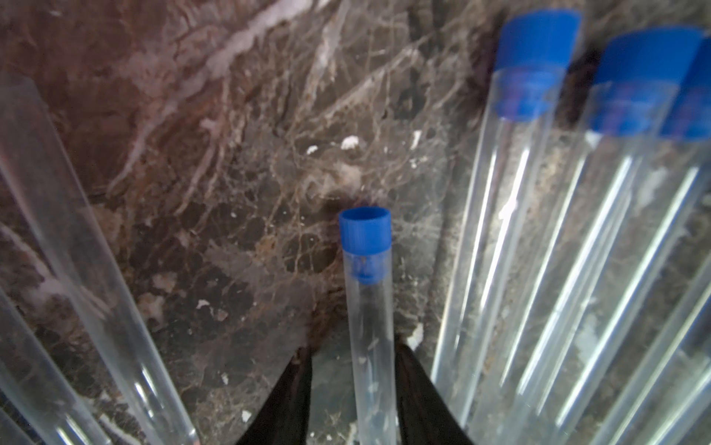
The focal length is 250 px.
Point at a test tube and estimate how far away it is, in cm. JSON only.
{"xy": [371, 391], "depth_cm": 10.0}
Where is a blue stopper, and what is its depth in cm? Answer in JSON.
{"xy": [537, 40], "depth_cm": 5.7}
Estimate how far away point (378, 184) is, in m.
0.080
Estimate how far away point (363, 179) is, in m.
0.080
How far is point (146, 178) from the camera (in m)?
0.086
